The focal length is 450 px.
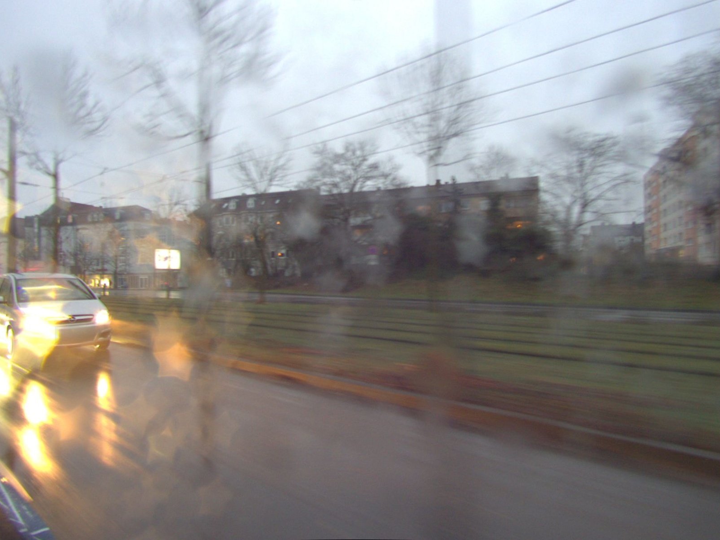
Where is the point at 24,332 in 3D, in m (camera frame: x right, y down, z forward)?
(-6.58, 1.19, 8.79)

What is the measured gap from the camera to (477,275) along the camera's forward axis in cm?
2921

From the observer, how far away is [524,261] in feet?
93.3

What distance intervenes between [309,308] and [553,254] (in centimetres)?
1636

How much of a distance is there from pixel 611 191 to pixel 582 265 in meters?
11.7

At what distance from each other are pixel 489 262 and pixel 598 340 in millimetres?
20986

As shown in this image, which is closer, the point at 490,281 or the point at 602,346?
the point at 602,346

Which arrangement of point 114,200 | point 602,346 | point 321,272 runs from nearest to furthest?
point 602,346, point 114,200, point 321,272

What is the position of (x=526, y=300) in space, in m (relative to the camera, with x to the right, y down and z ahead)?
(8.94, 1.61, 24.10)

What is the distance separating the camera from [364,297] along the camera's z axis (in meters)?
31.3

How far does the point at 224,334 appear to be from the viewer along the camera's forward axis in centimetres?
1055

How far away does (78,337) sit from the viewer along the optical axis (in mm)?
9300

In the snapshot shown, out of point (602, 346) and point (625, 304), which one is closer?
point (602, 346)

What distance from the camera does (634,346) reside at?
839 cm

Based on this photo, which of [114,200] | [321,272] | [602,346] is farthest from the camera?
[321,272]

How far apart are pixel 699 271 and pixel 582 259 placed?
5.69 m

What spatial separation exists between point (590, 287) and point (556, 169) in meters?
16.9

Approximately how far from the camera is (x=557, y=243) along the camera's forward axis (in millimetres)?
28305

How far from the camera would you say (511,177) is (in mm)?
35377

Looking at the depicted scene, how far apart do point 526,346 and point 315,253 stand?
115 ft

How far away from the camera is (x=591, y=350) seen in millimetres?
7989

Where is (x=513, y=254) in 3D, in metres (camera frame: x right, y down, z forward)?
(10.09, -0.98, 29.56)

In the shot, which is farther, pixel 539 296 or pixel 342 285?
pixel 342 285
